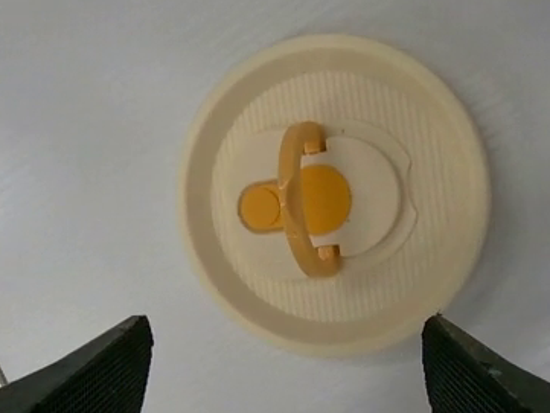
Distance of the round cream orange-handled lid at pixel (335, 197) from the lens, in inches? 8.2
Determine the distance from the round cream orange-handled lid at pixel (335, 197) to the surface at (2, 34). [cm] 17.9
